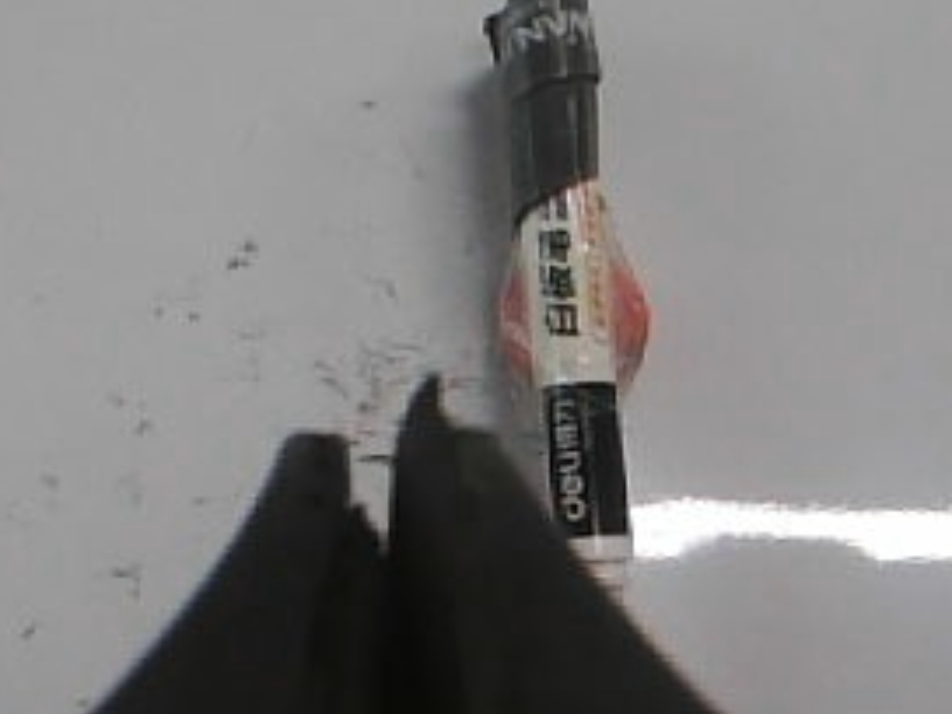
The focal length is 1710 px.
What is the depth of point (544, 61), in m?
0.333
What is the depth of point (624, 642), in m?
0.092
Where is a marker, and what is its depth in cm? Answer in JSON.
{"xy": [575, 309], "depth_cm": 32.2}
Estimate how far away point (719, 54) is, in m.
0.360
